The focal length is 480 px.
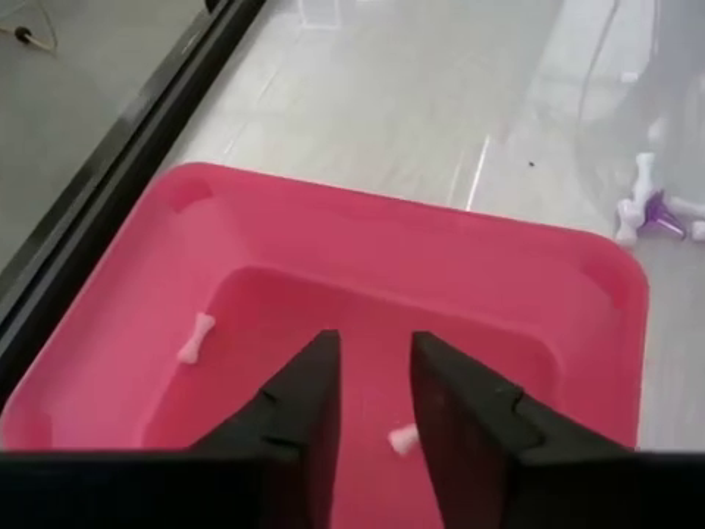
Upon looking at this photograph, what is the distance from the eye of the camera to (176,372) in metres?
0.219

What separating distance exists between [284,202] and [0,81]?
2.429 m

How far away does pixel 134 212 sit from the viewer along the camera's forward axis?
0.616 feet

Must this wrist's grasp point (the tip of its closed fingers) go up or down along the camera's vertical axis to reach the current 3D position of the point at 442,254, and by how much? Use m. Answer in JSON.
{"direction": "up", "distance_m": 0.024}

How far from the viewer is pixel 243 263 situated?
0.795 ft

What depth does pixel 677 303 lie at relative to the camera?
20.8cm

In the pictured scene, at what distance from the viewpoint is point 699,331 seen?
201 millimetres

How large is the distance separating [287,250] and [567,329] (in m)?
0.125

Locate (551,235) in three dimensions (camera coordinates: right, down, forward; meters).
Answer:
(0.065, -0.009, 0.158)

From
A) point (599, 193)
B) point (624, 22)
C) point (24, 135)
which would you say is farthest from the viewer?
point (24, 135)

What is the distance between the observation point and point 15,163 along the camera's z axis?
66.48 inches

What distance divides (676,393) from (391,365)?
112mm

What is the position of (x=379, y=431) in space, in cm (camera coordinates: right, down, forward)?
(1.1, 6.9, 19.6)

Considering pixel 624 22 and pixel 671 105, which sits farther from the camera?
pixel 624 22

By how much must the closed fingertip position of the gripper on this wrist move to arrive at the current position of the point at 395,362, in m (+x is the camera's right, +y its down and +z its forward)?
(0.013, 0.023, 0.100)

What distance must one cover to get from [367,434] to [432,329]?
0.175 feet

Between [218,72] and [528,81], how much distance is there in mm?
208

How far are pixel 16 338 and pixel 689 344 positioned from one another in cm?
30.7

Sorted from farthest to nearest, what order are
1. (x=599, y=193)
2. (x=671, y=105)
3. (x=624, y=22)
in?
1. (x=624, y=22)
2. (x=671, y=105)
3. (x=599, y=193)

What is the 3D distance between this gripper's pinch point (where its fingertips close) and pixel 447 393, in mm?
30

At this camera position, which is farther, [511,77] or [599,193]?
[511,77]

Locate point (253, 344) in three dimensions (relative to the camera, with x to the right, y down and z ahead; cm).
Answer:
(-4.7, 3.8, 22.2)

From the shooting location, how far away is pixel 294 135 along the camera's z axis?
0.293 meters

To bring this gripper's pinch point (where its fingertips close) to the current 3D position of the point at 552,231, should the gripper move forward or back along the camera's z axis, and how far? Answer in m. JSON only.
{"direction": "forward", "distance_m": 0.048}

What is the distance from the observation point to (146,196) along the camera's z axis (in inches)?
7.53

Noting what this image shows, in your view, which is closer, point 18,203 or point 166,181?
point 166,181

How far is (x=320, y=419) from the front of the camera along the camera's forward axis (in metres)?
0.069
